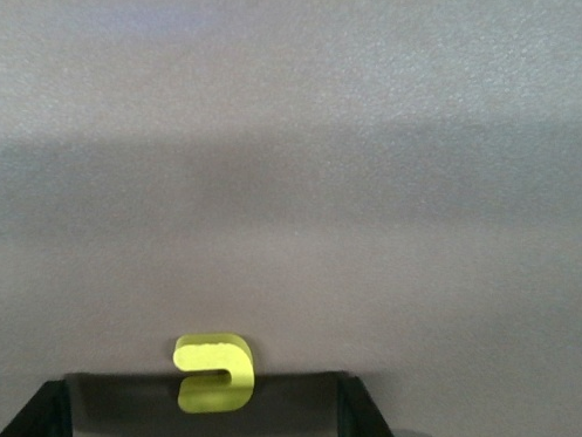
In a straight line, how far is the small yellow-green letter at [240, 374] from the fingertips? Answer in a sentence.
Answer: The separation between the fingertips and the small yellow-green letter at [240, 374] measures 32 mm.
